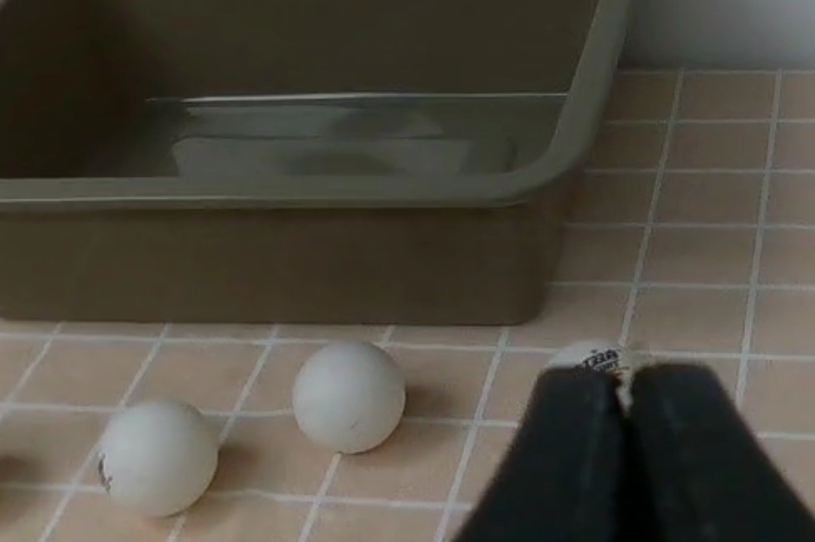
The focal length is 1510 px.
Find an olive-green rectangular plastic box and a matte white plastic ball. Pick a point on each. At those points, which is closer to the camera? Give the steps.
Olive-green rectangular plastic box: at (248, 121), depth: about 75.5 cm
Matte white plastic ball: at (345, 393), depth: about 53.4 cm
Comparison: 53.4 < 75.5
Closer: matte white plastic ball
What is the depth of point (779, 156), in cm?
67.4
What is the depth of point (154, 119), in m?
0.767
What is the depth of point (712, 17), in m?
0.737
